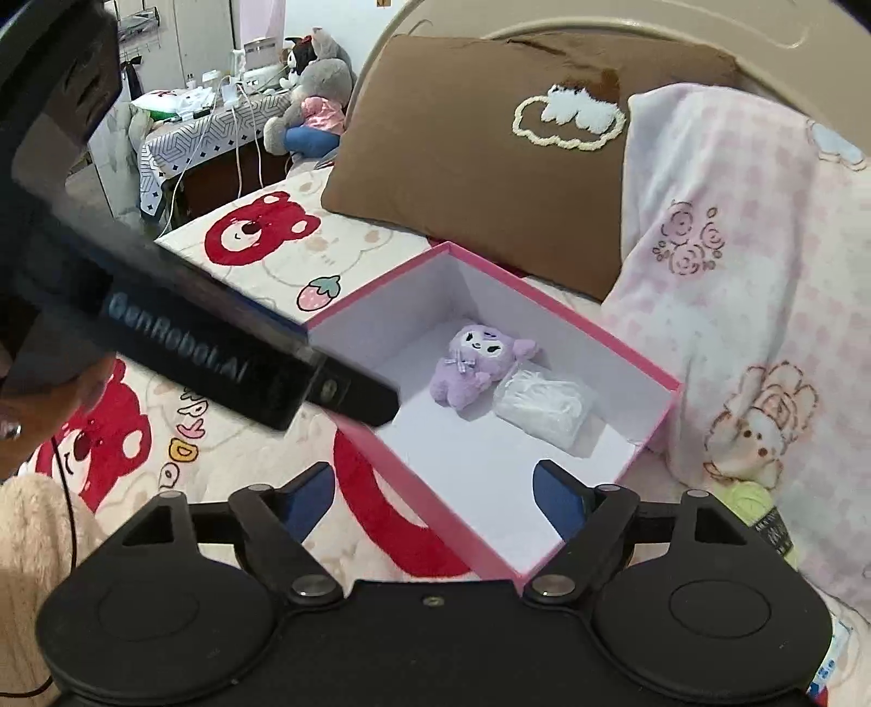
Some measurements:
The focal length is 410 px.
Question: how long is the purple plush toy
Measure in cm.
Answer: 9.9 cm

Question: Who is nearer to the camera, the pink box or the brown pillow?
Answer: The pink box

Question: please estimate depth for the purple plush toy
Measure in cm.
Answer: 41.2 cm

